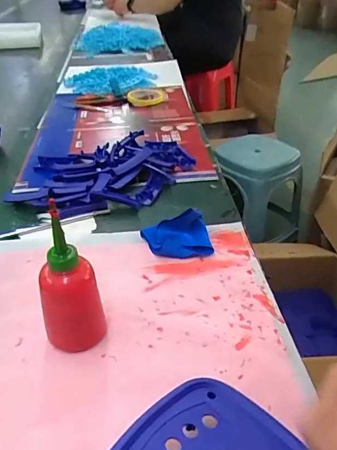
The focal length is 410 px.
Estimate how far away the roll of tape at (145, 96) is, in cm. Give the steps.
Opposite edges: (126, 98), (167, 96)
True size ≈ 11.4 cm
Apparent size = sqrt((167 - 126)^2 + (98 - 96)^2) = 41 px
Depth = focal length * true size / apparent size = 410 * 11.4 / 41 = 114.0 cm
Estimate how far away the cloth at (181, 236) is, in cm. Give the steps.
Opposite edges: (151, 251), (206, 227)
True size ≈ 8.7 cm
Apparent size = sqrt((206 - 151)^2 + (251 - 227)^2) = 60 px
Depth = focal length * true size / apparent size = 410 * 8.7 / 60 = 59.4 cm
